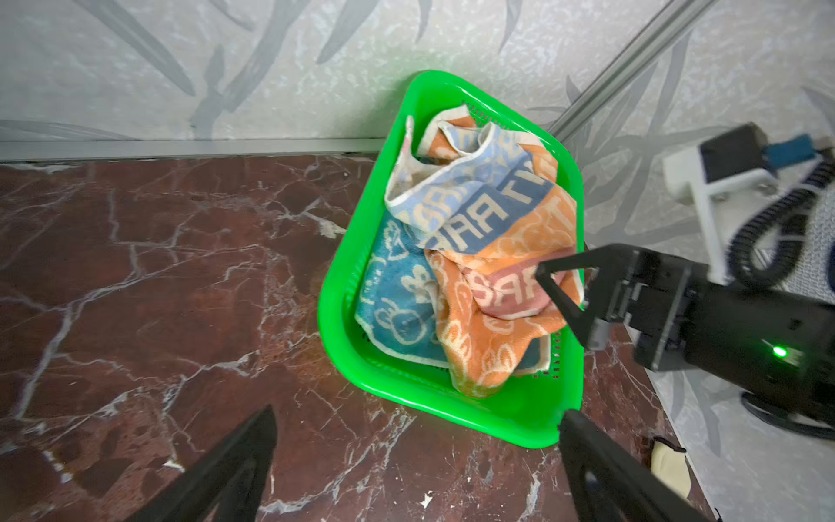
### In a straight line, how far is the basket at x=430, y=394 from the fingertips?
153mm

